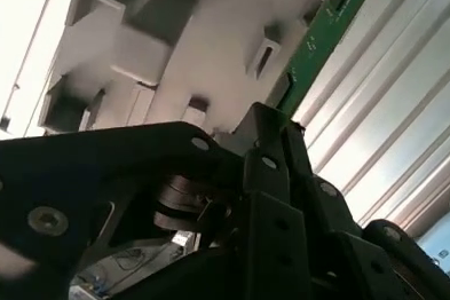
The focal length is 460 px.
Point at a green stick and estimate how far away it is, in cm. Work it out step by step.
Pixel: (329, 21)
Edge pixels: (310, 25), (338, 42)
Apparent size = √((338 − 310)² + (42 − 25)²) = 33 px
Actual size ≈ 1.2 cm
Depth = focal length × actual size ÷ apparent size = 460 × 1.2 ÷ 33 = 16.7 cm
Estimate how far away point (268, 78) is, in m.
0.391
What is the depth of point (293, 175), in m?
0.136
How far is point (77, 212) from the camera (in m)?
0.079
